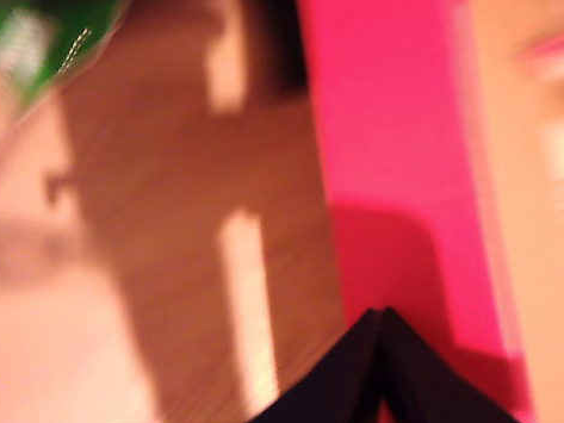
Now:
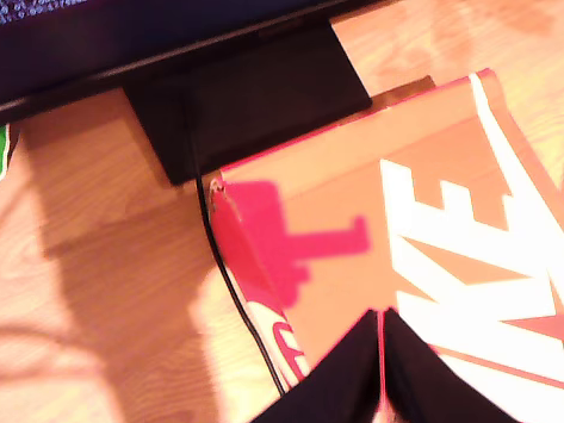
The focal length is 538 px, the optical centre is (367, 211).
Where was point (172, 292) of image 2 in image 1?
[201, 230]
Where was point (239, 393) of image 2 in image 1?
[259, 346]
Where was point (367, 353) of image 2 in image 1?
on the gripper
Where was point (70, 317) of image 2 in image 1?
[91, 241]
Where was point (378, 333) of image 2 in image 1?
on the gripper
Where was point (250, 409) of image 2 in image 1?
[270, 364]
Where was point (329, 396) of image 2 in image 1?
on the gripper
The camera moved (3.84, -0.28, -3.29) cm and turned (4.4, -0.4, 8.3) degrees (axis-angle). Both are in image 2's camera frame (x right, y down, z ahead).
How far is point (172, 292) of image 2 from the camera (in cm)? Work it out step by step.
In image 1: (201, 230)
Lens distortion: small
With the camera's turn undone = (201, 230) rotated by (-4.4, 0.4, -8.3) degrees = (211, 295)
Shift in x = 211 - 172 = 39 px
Pixels from centre = 211 - 367 = -156 px
Depth = (focal length * move right - pixels from centre * move ahead) / shift = (538 * 3.84 - (-156) * (-3.29)) / 39 = (2065.92 - 513.24) / 39 = 1552.68 / 39 = 39.8 cm
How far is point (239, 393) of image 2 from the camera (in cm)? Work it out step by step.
In image 1: (259, 346)
Lens distortion: small
With the camera's turn undone = (259, 346) rotated by (-4.4, 0.4, -8.3) degrees = (284, 405)
Shift in x = 284 - 239 = 45 px
Pixels from centre = 284 - 367 = -83 px
Depth = (focal length * move right - pixels from centre * move ahead) / shift = (538 * 3.84 - (-83) * (-3.29)) / 45 = (2065.92 - 273.07) / 45 = 1792.85 / 45 = 39.8 cm
